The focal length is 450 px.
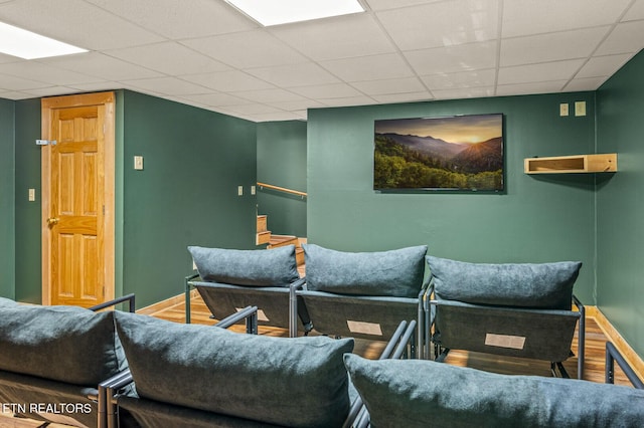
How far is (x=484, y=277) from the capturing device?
2254 millimetres

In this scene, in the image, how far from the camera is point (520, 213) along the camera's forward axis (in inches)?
185

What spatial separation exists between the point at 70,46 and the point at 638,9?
3.44 meters

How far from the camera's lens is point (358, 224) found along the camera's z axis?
17.5ft

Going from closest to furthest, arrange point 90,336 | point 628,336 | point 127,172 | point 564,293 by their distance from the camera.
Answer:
point 90,336
point 564,293
point 628,336
point 127,172

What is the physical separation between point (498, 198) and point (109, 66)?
3874 mm

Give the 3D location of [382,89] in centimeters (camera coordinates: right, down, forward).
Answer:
(59, -120, 436)

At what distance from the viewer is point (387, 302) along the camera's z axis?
8.04ft

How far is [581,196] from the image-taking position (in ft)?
14.8

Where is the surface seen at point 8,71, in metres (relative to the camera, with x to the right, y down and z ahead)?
(-2.59, -1.18, 3.72)

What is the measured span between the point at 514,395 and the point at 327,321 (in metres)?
1.77

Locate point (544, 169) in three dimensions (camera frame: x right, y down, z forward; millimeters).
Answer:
(2231, -448, 4500)

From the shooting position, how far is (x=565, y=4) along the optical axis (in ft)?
7.56

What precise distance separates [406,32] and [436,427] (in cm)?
233

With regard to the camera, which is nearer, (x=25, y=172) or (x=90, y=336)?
(x=90, y=336)

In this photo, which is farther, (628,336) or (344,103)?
(344,103)

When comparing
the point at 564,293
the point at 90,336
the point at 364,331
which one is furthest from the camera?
the point at 364,331

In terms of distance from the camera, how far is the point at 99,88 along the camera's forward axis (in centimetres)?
430

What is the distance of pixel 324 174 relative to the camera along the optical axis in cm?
546

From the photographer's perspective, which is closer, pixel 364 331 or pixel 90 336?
pixel 90 336

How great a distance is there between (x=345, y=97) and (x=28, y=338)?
12.7 ft

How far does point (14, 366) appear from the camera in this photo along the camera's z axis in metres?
1.53

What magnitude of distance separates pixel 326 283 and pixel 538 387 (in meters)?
1.63
